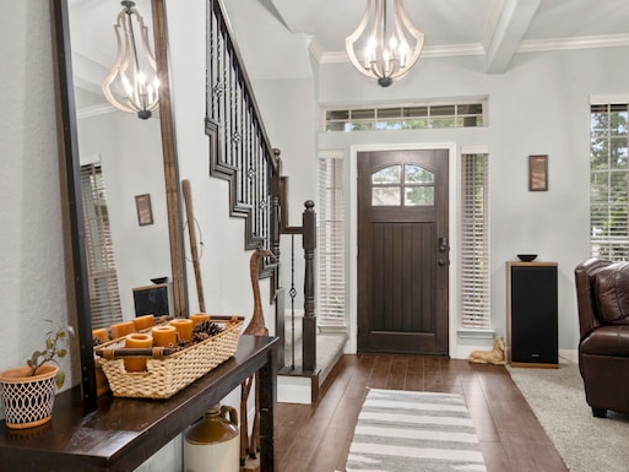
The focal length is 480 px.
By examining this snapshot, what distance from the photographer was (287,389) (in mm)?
3394

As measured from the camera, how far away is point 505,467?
7.82ft

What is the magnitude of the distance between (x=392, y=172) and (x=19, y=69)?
3945mm

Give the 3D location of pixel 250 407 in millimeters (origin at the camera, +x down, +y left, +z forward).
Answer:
(967, 358, 2728)

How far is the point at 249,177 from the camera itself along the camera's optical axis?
2.86 m

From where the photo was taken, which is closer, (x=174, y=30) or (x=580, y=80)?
(x=174, y=30)

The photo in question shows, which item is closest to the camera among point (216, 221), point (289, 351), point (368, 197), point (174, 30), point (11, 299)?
point (11, 299)

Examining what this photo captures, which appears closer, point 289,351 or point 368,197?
point 289,351

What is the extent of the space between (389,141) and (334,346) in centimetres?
207

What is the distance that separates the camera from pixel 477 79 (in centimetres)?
470

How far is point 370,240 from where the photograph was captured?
4.83 m

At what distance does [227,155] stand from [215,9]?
0.72 m

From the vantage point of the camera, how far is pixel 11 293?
112 cm

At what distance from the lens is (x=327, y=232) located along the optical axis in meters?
4.99

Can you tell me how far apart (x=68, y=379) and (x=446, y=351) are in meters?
4.00

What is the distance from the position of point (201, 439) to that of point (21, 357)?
68 centimetres

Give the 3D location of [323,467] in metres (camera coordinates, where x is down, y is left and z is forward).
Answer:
(1.16, -0.04, 2.41)

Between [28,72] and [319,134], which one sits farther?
[319,134]

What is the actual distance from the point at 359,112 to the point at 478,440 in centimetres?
344

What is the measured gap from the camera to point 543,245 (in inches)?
178

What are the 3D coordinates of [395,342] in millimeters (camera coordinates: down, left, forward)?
(1062, -808, 4786)

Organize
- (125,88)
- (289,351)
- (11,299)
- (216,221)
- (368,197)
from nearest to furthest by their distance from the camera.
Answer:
(11,299) < (125,88) < (216,221) < (289,351) < (368,197)

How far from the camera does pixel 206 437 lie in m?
1.60
